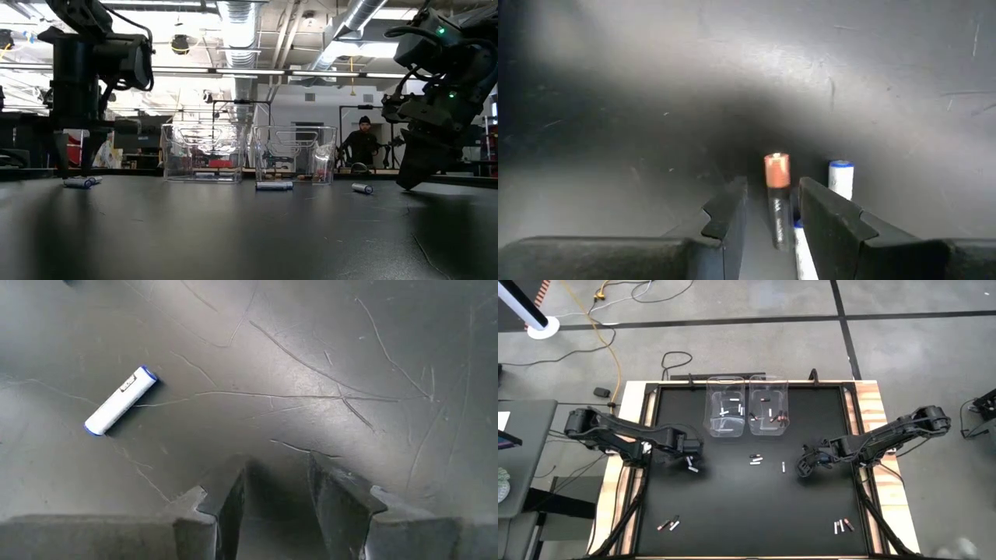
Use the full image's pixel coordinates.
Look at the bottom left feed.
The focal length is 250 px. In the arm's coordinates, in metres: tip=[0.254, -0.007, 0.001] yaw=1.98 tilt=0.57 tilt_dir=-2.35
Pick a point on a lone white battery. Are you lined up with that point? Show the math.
Lone white battery: at (120, 400)
Going straight down, the gripper lands at: (277, 465)
Error right in the image ≈ -0.077 m
Error up in the image ≈ 0.031 m
Image right, in the arm's axes = (cos(yaw), sin(yaw)) = (cos(1.98), sin(1.98)) = (-0.398, 0.917)
Image up, in the arm's axes = (-sin(yaw), cos(yaw)) = (-0.917, -0.398)
Move = error right * image right + error up * image up = -0.077 * (-0.398, 0.917) + 0.031 * (-0.917, -0.398) = (0.002, -0.083) m
Target = tip + move = (0.254, -0.007) + (0.002, -0.083) = (0.256, -0.090) m
Distance to move = sqrt(0.002^2 + (-0.083)^2) = 0.083 m
Lined up (within 0.02 m)? 0.083 >= 0.02, so no
